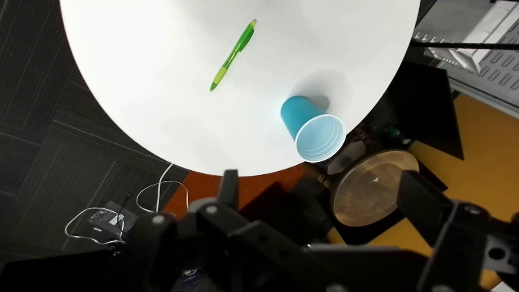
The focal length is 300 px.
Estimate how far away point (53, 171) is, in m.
1.227
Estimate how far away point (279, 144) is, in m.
0.642
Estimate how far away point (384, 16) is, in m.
0.556
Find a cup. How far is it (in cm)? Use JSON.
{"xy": [316, 128], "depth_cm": 56.2}
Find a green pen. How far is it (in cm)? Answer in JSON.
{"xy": [245, 37], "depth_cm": 49.4}
